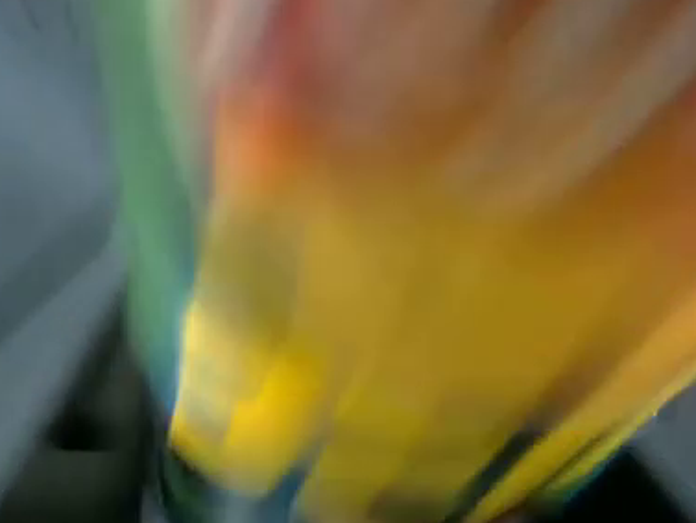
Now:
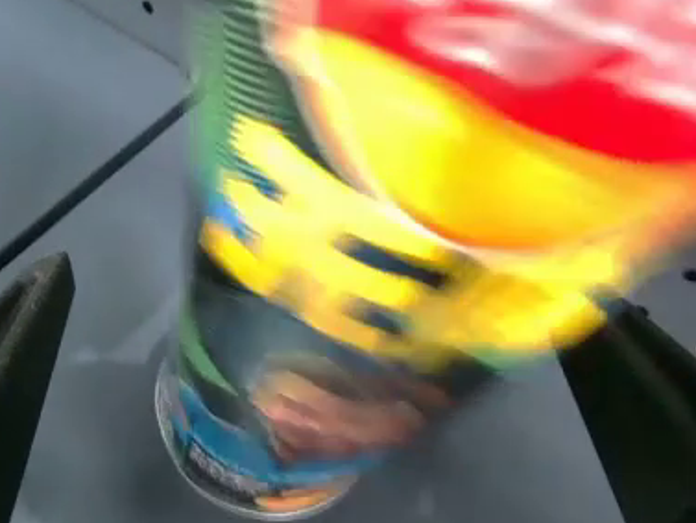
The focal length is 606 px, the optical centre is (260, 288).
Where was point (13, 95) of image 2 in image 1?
out of view
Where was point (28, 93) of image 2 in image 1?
out of view
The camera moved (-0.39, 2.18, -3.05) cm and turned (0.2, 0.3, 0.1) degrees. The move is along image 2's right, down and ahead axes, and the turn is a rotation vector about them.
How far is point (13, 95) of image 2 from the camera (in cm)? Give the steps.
In image 1: out of view, so can't triangulate
Depth by eye ≈ 25.8 cm
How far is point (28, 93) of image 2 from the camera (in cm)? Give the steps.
In image 1: out of view, so can't triangulate
Depth by eye ≈ 26.0 cm
